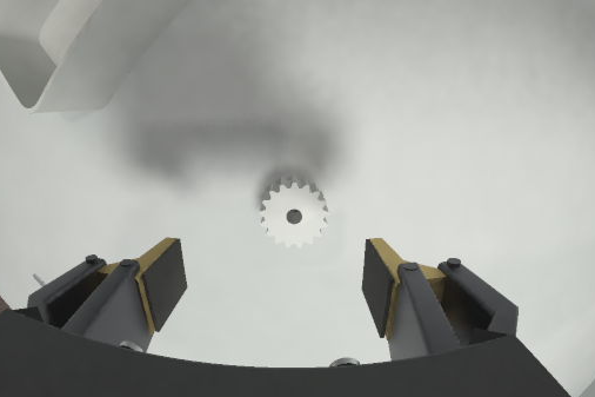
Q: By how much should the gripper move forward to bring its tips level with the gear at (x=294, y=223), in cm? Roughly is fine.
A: 6 cm
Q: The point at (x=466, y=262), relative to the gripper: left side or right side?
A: Right
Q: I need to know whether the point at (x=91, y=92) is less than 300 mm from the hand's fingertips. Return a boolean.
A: True
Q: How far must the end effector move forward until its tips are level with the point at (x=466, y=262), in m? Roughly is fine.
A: 0.08 m
